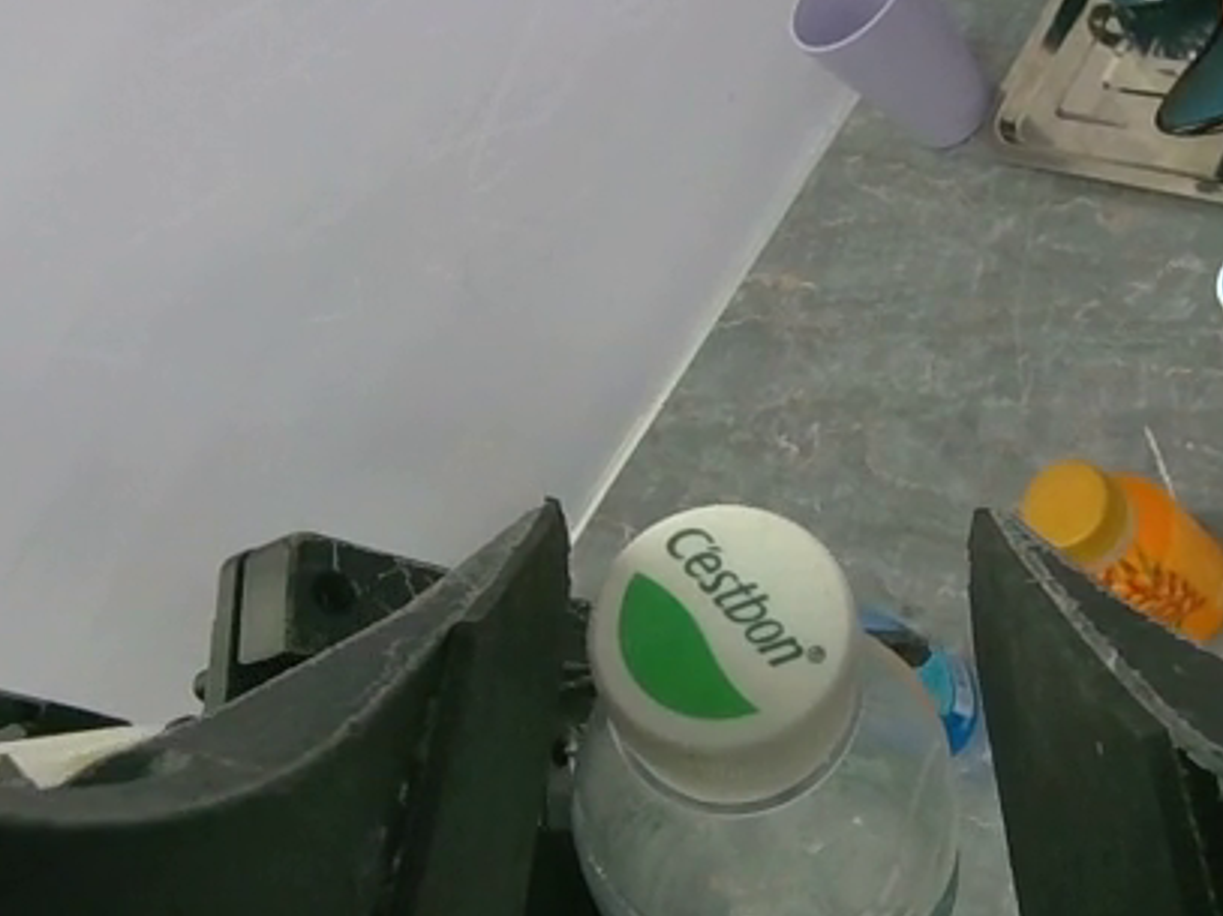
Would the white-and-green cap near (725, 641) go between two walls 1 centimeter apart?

Nope

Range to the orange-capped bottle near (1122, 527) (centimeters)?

47.1

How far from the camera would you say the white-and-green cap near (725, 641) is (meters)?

0.142

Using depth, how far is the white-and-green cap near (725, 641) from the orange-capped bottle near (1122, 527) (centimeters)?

35.9

